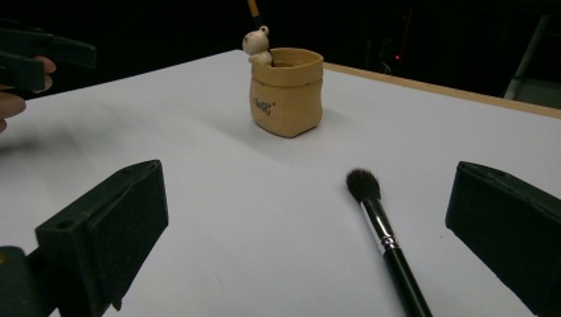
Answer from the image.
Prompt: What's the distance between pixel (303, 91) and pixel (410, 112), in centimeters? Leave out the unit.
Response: 15.2

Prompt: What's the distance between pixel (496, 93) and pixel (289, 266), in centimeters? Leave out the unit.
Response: 171.5

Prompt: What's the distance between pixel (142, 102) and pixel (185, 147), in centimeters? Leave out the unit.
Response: 16.4

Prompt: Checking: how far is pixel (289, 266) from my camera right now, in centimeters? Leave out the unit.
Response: 17.7

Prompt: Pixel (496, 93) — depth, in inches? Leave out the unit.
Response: 56.7

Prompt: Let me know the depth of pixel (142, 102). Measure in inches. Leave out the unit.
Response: 16.3

